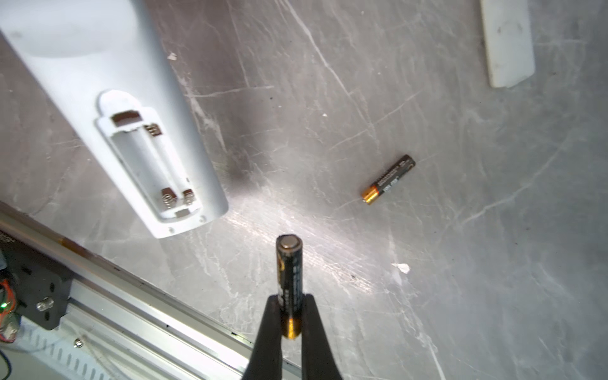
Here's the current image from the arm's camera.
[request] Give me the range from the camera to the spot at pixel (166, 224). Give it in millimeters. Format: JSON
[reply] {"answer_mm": 126}
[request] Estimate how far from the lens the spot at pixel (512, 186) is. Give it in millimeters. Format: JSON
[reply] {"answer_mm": 150}
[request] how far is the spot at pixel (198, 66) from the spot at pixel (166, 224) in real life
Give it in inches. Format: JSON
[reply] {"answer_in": 4.9}
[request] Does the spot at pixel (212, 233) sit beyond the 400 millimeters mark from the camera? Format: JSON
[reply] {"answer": false}
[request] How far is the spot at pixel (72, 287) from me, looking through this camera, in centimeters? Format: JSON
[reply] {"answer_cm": 23.2}
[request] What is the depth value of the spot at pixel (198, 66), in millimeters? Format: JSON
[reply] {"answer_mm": 176}
